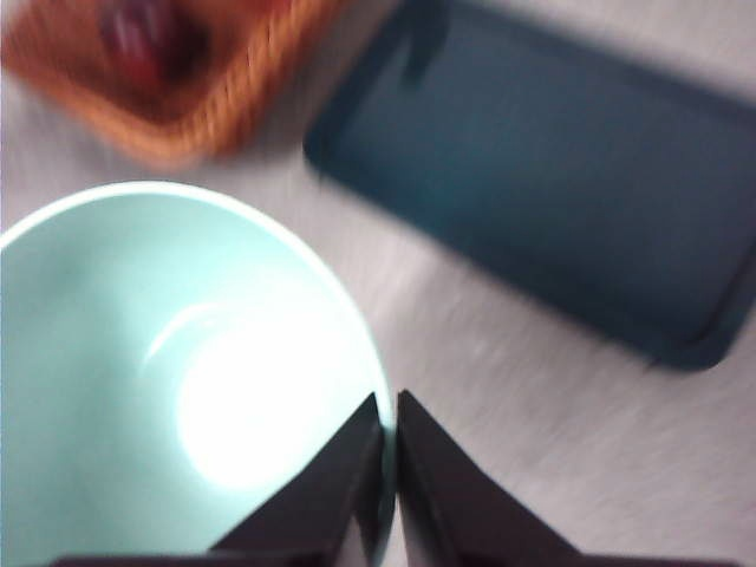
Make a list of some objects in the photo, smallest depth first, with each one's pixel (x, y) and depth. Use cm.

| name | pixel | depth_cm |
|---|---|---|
| dark blue tray | [614, 191] | 29.2 |
| dark red fruit | [154, 44] | 33.2 |
| orange wicker basket | [54, 46] | 36.0 |

